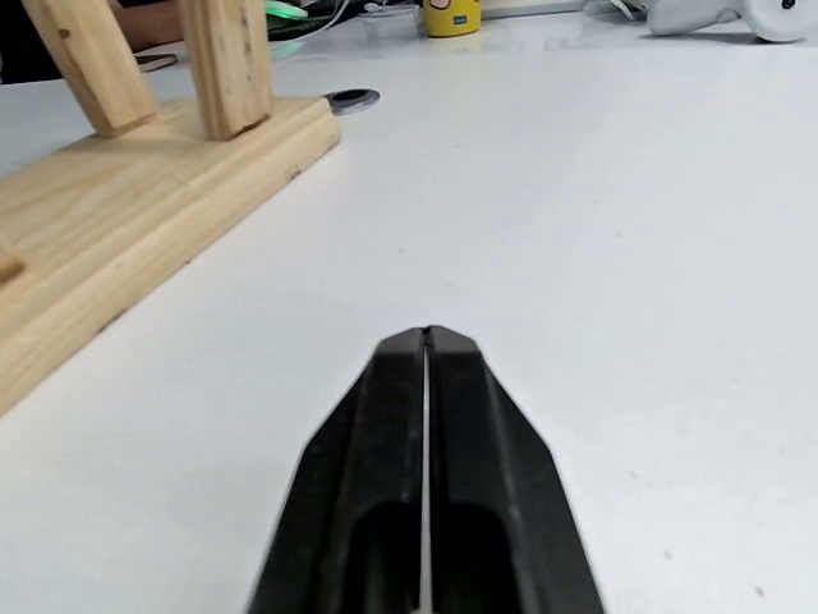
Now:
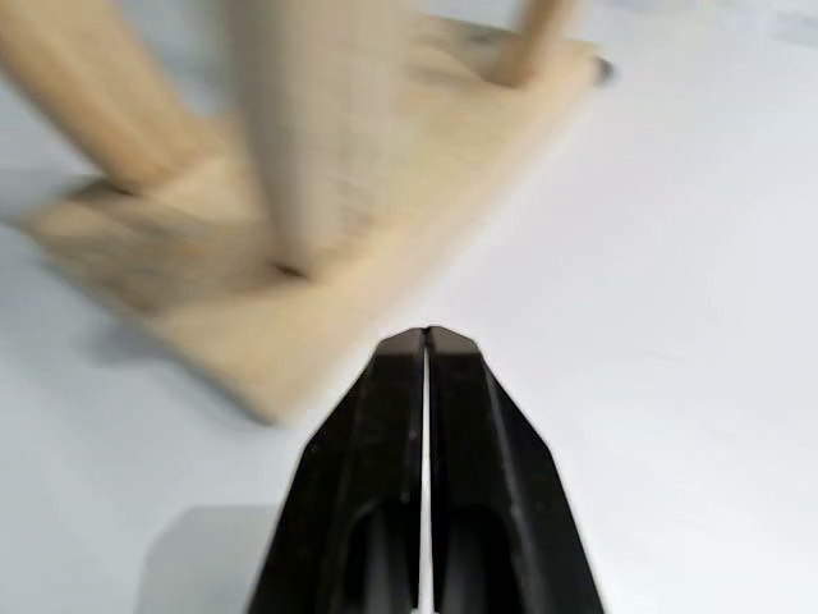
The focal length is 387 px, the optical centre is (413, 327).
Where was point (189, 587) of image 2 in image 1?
out of view
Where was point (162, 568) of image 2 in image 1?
out of view
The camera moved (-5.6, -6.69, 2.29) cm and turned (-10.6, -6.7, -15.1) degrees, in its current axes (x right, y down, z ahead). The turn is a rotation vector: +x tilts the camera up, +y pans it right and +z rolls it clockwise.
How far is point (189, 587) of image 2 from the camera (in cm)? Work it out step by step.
Same point in image 1: out of view, so can't triangulate
Estimated depth ≈ 9.0 cm
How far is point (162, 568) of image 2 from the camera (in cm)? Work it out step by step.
Same point in image 1: out of view, so can't triangulate
Estimated depth ≈ 9.3 cm
